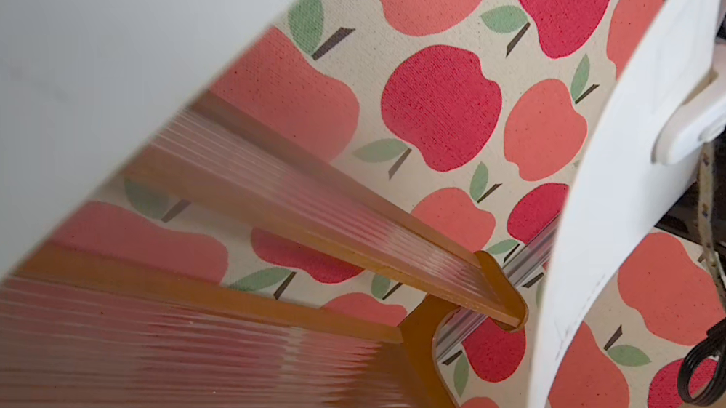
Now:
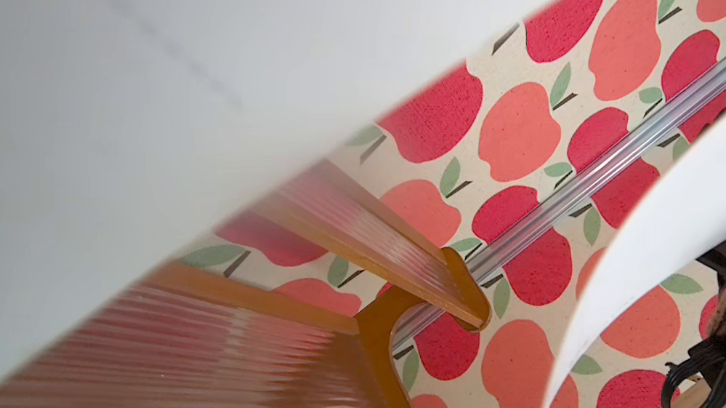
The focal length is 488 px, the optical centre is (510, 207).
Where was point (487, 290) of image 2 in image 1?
[528, 290]
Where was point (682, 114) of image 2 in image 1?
hidden
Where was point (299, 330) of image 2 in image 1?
[344, 342]
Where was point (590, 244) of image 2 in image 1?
hidden
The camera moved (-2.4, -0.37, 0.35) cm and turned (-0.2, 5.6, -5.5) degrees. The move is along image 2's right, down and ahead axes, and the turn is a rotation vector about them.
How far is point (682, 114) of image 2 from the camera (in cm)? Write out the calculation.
In image 1: hidden, so can't triangulate
Depth ≈ 89.1 cm
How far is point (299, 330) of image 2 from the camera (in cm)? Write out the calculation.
In image 1: (344, 342)
Lens distortion: small, but non-square pixels can throw off triangulation
Depth ≈ 49.1 cm
